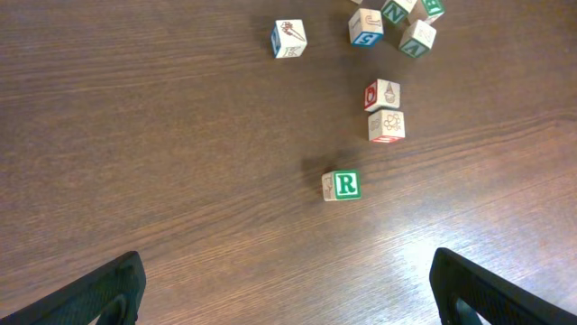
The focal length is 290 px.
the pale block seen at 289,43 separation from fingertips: 27.4 cm
